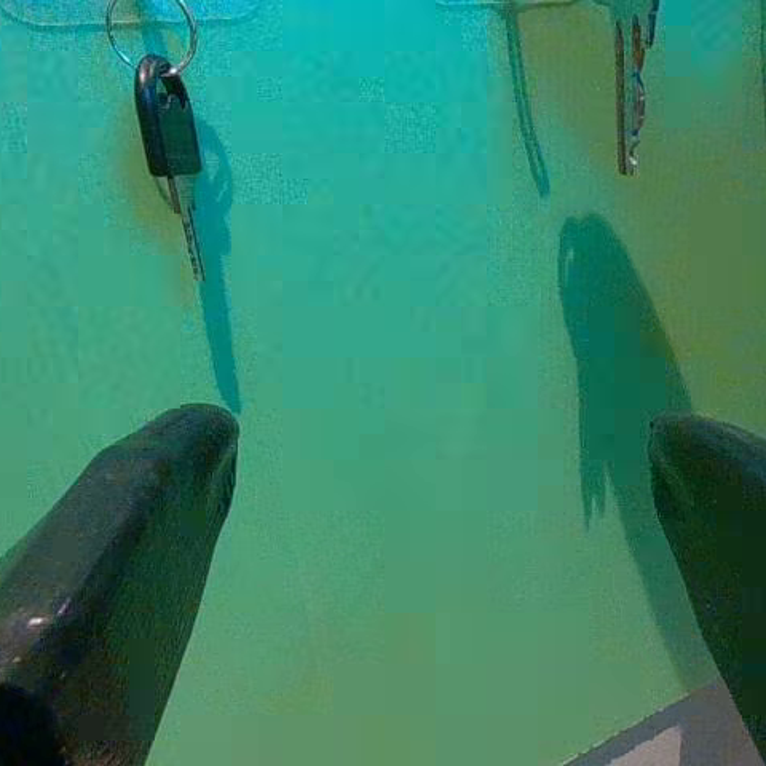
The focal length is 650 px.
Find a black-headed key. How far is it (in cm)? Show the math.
Location: (163, 107)
Edges: (154, 55), (196, 278)
Apparent span = √((196 − 154)² + (278 − 55)²) = 227 px
Actual span ≈ 4.7 cm
Distance from the camera = focal length × actual span ÷ apparent span = 650 × 4.7 ÷ 227 = 13.5 cm
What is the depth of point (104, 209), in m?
0.142
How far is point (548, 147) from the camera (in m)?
0.182
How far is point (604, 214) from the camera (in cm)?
19.7
